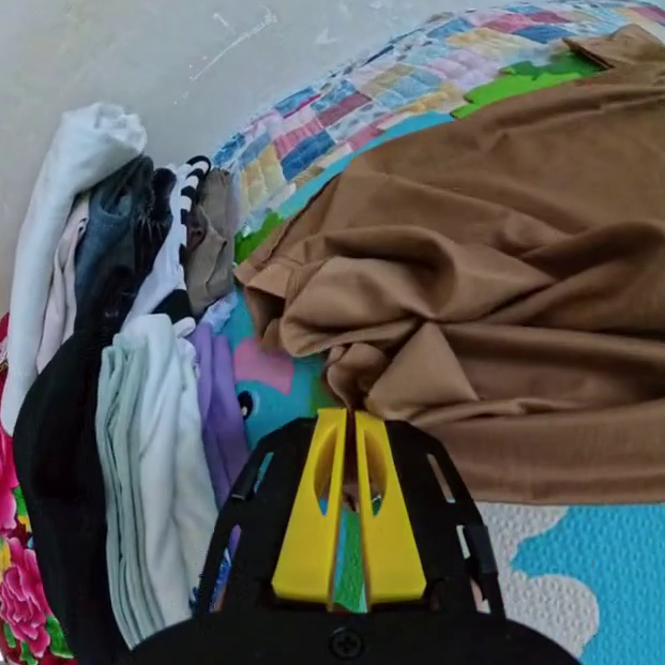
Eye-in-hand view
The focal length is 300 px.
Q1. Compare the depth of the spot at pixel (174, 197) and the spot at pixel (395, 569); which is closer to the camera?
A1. spot at pixel (395, 569)

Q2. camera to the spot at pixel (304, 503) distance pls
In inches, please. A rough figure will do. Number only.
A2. 3

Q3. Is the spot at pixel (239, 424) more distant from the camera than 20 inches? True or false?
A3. False.

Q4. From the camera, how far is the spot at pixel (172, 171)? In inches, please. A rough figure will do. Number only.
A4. 14

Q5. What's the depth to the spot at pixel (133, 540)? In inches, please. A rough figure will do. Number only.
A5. 4

